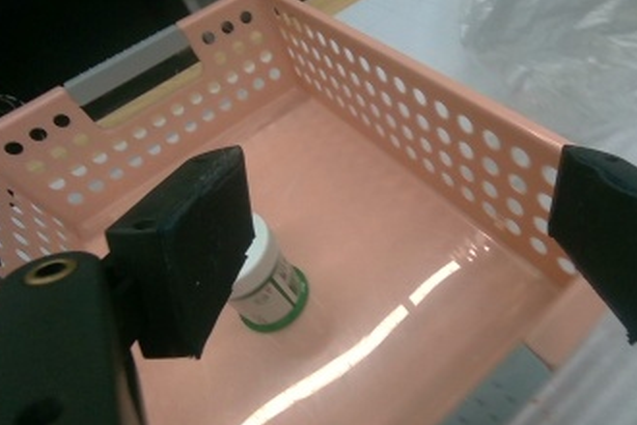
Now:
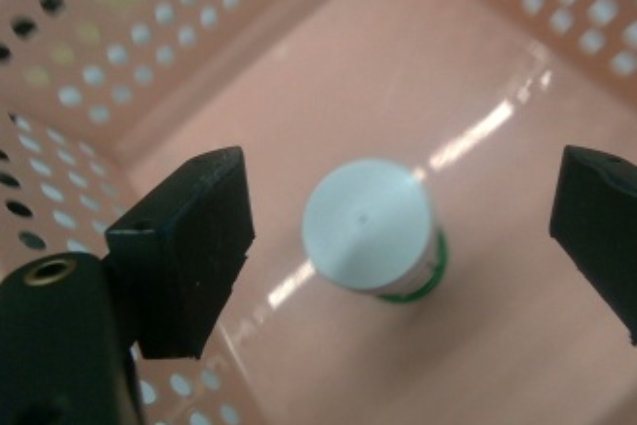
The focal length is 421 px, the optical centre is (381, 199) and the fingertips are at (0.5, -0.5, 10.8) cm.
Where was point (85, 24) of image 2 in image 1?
[81, 136]
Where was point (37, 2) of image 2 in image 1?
[51, 121]
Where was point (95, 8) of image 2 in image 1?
[91, 127]
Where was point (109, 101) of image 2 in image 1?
[84, 190]
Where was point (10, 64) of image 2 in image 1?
[19, 156]
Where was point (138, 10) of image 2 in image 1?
[121, 130]
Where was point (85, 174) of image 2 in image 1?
[50, 236]
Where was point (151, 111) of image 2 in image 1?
[116, 201]
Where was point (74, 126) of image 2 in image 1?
[53, 204]
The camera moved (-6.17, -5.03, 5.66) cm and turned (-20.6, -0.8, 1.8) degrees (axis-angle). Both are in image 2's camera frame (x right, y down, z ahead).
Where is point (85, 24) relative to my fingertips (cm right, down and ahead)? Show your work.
Same point in image 1: (81, 136)
Lens distortion: small
Corrected for the turn = (81, 136) rotated by (20.6, 0.8, -1.8) degrees = (48, -22)
Parallax in y = -22 − 24 = -46 px
Pixels from centre = -22 − 199 = -221 px
Depth = (focal length × move down − pixels from centre × move ahead) ÷ parallax = (421 × (-5.03) − (-221) × 5.66) ÷ (-46) = (-2117.63 − (-1250.86)) ÷ (-46) = -866.77 ÷ (-46) = 18.8 cm
Right of the camera ≈ -13.3 cm
Down from the camera ≈ -8.0 cm
Offset = (right, down, depth) − fingertips = (-13.3, -8.0, 18.8) − (0.5, -0.5, 10.8) = (-13.8, -7.5, 8.0) cm
Between the fingers? no
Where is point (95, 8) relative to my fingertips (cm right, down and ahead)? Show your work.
Same point in image 1: (91, 127)
Lens distortion: small
Corrected for the turn = (91, 127) rotated by (20.6, 0.8, -1.8) degrees = (56, -34)
Parallax in y = -34 − 8 = -42 px
Pixels from centre = -34 − 199 = -233 px
Depth = (focal length × move down − pixels from centre × move ahead) ÷ parallax = (421 × (-5.03) − (-233) × 5.66) ÷ (-42) = (-2117.63 − (-1318.78)) ÷ (-42) = -798.85 ÷ (-42) = 19.0 cm
Right of the camera ≈ -13.1 cm
Down from the camera ≈ -8.7 cm
Offset = (right, down, depth) − fingertips = (-13.1, -8.7, 19.0) − (0.5, -0.5, 10.8) = (-13.6, -8.2, 8.2) cm
Between the fingers? no
